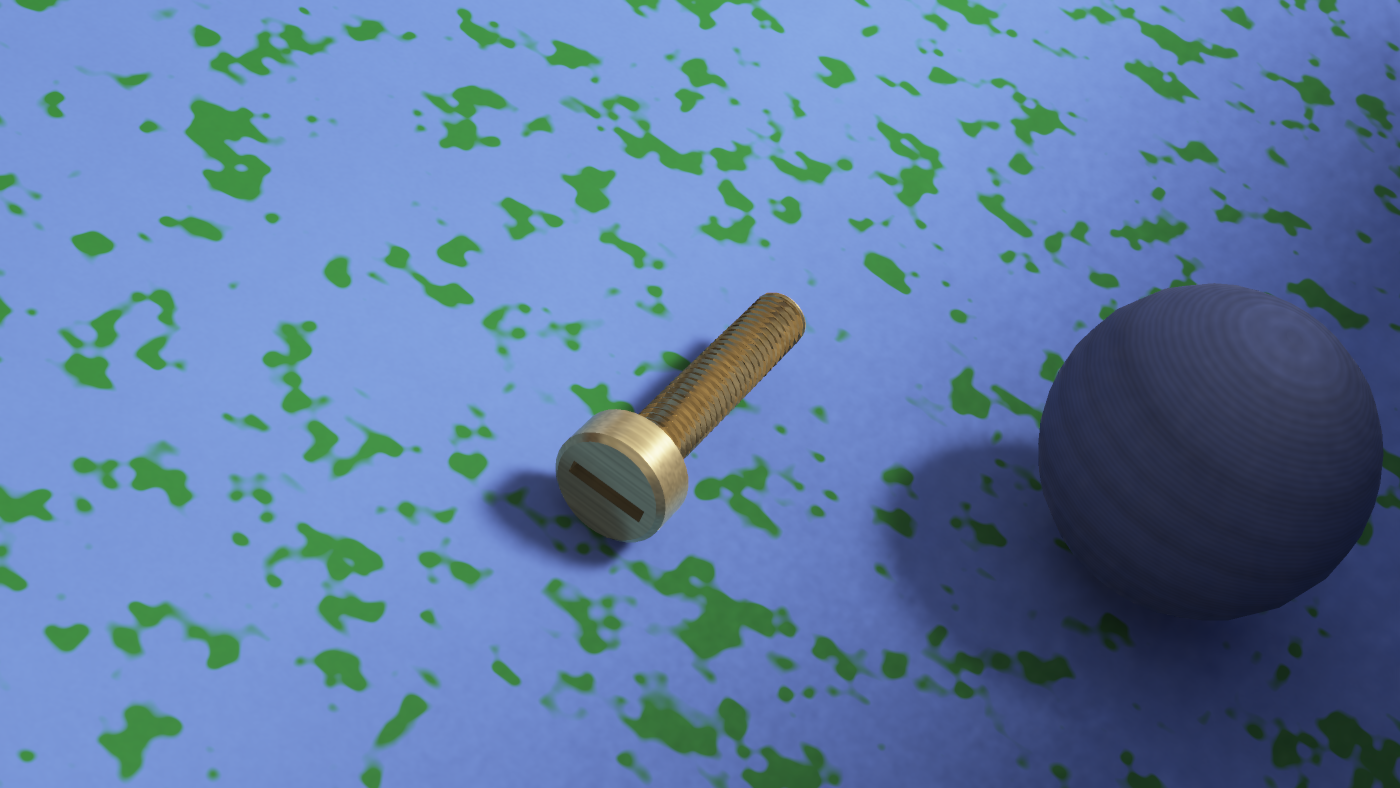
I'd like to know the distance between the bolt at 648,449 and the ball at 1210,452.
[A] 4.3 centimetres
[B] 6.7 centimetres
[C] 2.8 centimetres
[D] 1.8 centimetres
[B]
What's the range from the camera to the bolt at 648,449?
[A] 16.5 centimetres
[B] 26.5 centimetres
[B]
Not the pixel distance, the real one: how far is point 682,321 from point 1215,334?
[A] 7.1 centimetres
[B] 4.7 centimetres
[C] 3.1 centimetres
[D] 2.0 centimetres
[A]
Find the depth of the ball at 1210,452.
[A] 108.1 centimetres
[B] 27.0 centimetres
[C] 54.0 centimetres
[B]
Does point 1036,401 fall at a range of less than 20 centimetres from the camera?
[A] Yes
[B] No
[B]
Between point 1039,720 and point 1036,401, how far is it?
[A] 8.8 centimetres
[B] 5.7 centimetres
[B]
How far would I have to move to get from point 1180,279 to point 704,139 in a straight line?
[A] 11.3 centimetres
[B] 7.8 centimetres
[B]
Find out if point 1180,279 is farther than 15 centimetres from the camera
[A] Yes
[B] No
[A]
